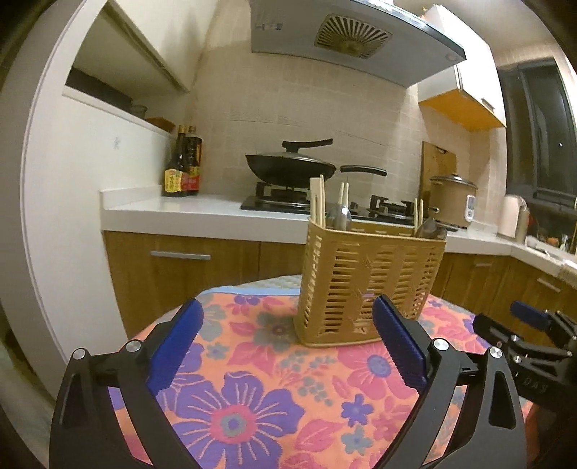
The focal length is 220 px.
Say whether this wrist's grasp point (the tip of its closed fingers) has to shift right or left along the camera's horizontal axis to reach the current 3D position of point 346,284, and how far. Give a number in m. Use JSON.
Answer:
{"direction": "right", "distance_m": 0.062}

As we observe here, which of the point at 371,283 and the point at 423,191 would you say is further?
the point at 423,191

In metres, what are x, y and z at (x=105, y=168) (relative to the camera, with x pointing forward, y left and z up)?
(0.383, 0.446, 0.174)

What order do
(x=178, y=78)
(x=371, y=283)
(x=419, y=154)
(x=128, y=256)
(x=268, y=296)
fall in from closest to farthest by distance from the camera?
(x=371, y=283) → (x=268, y=296) → (x=128, y=256) → (x=178, y=78) → (x=419, y=154)

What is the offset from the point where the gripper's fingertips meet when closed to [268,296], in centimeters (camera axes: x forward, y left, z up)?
(22.4, 3.3, -5.8)

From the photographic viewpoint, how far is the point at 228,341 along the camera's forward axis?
0.237m

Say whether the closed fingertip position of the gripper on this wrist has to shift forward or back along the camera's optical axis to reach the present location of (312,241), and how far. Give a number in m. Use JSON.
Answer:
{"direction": "forward", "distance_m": 0.110}

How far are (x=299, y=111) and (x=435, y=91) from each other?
2.598 feet

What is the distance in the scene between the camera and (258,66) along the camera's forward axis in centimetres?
84.8

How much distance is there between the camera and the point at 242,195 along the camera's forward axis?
1.008 metres

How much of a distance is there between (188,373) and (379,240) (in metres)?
0.240

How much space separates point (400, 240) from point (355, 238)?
0.190ft

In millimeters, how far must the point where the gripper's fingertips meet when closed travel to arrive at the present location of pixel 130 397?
103

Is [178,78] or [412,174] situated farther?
[412,174]

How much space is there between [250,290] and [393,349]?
11.98 inches

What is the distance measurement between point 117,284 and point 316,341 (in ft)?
1.712

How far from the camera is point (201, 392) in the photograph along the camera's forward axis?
0.521ft

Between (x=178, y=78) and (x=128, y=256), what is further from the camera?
(x=178, y=78)

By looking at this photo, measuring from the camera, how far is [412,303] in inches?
10.17

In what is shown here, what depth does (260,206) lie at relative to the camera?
0.561 metres

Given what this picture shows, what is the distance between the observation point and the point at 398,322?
0.270 feet

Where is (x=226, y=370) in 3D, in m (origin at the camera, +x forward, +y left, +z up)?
(0.194, 0.064, -0.135)

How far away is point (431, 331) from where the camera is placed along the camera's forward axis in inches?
10.93

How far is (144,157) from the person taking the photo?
0.573 m

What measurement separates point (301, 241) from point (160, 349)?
1.340 ft

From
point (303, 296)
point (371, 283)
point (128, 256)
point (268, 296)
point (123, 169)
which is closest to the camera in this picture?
point (371, 283)

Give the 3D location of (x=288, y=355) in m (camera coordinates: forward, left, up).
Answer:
(0.230, 0.000, -0.133)
